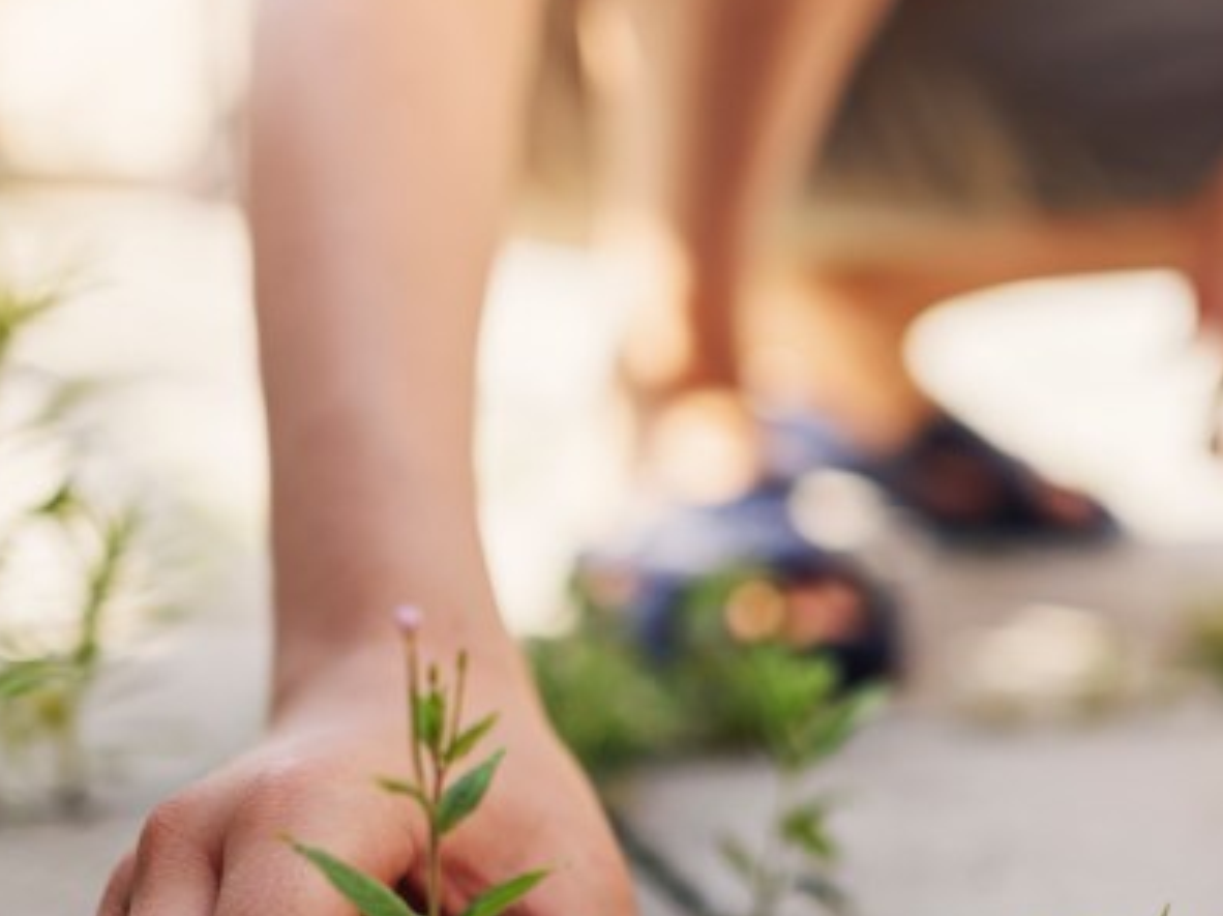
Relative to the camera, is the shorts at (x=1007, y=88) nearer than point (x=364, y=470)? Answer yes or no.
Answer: No
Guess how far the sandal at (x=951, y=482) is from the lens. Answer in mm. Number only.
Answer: 1153
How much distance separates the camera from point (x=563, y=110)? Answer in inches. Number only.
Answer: 45.1
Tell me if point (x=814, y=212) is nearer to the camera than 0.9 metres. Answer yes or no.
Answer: No
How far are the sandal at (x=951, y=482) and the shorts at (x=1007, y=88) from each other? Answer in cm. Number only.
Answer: 14.5
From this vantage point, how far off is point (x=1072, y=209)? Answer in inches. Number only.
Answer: 46.5
